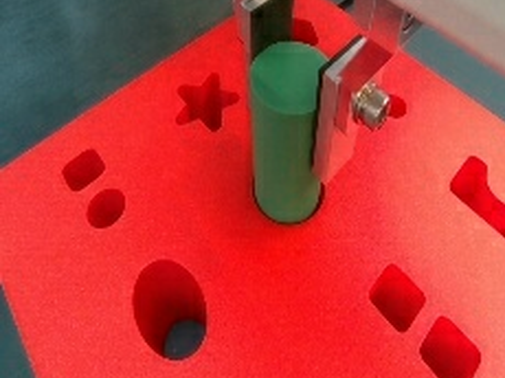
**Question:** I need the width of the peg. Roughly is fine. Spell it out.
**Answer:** twenty-four millimetres

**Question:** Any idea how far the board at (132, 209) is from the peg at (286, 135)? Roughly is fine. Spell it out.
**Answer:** eighty-four millimetres

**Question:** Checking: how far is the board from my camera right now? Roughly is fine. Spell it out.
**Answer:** one hundred sixty-three millimetres

